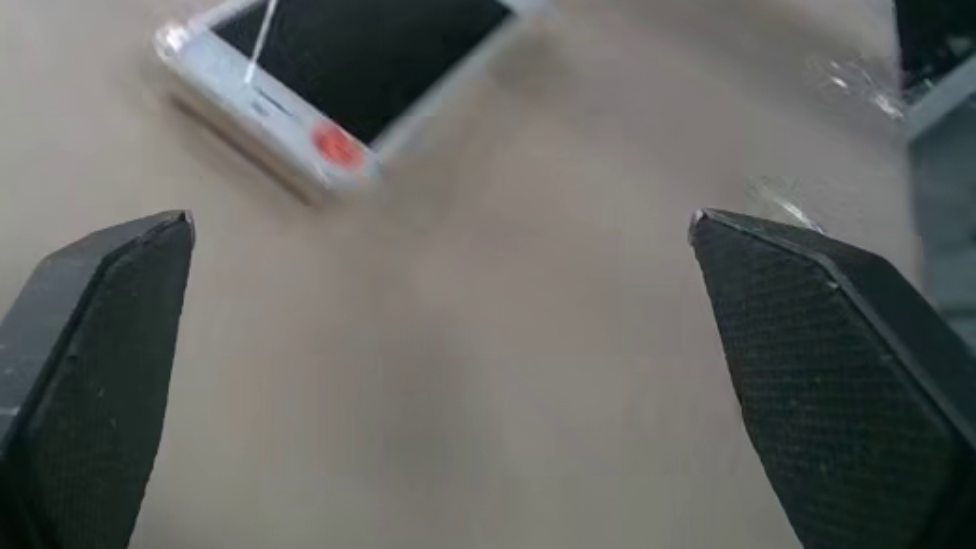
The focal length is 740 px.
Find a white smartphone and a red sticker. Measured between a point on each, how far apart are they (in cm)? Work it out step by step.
White smartphone: pixel (321, 66), depth ≈ 18.7 cm
Red sticker: pixel (338, 148), depth ≈ 17.4 cm
Difference in the image plane ≈ 2.3 cm
Depth difference = 18.7 - 17.4 = 1.3 cm
Straight-line distance = √(difference in the image plane² + depth difference²) = √(2.3² + 1.3²) = 2.6 cm
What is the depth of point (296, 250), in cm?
15.6
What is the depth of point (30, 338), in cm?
6.4
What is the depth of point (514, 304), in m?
0.169
